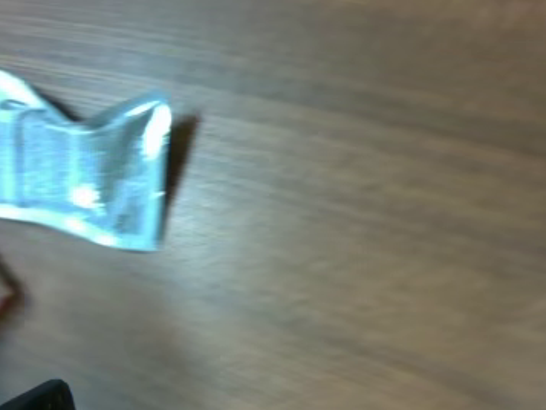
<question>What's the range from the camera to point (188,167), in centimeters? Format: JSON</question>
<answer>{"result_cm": 25.2}</answer>
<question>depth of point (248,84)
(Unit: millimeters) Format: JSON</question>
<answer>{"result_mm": 249}</answer>
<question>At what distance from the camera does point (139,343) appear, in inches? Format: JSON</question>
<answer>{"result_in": 9.6}</answer>
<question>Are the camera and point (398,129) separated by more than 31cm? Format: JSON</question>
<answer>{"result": false}</answer>
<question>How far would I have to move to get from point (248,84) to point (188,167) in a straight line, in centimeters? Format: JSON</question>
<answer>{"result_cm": 5.0}</answer>
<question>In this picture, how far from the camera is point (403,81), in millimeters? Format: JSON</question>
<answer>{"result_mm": 222}</answer>
